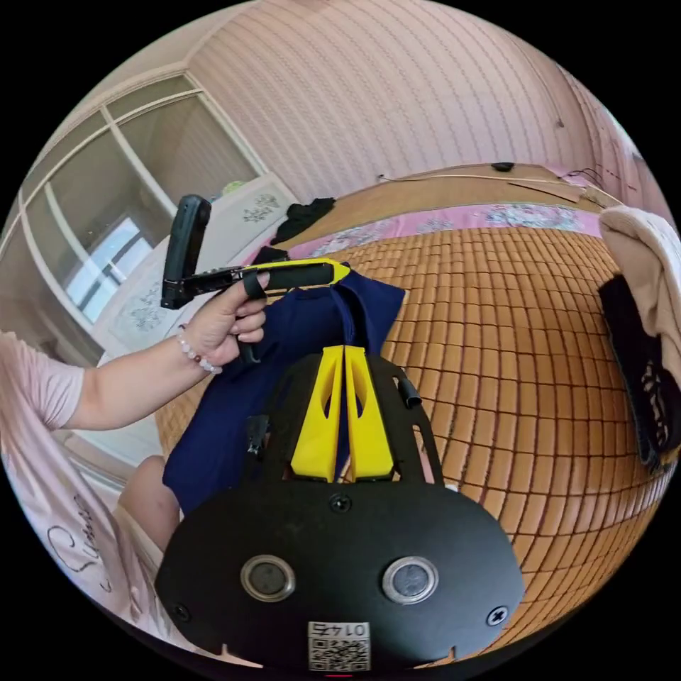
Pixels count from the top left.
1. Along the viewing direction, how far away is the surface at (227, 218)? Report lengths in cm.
110.1 cm from the camera.
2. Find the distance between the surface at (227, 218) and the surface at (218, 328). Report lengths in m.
My estimate is 1.420 m.
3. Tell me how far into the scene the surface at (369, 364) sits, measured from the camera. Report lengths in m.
The depth is 0.100 m.
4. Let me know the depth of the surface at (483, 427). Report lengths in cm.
About 15.9 cm from the camera.
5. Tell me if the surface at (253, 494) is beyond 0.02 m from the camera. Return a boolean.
True
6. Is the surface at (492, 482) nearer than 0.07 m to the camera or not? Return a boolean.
False
